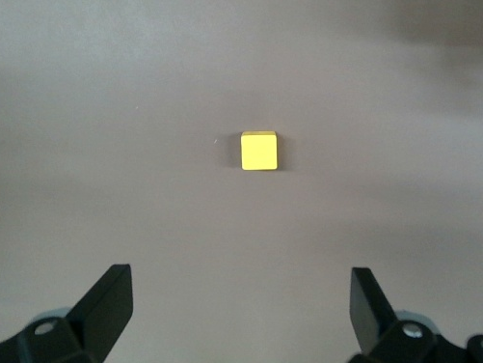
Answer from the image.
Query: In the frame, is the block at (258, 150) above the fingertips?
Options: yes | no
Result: yes
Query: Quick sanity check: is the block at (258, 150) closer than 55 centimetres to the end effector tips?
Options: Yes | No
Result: Yes
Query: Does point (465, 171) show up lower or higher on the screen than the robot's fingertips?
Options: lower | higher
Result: higher
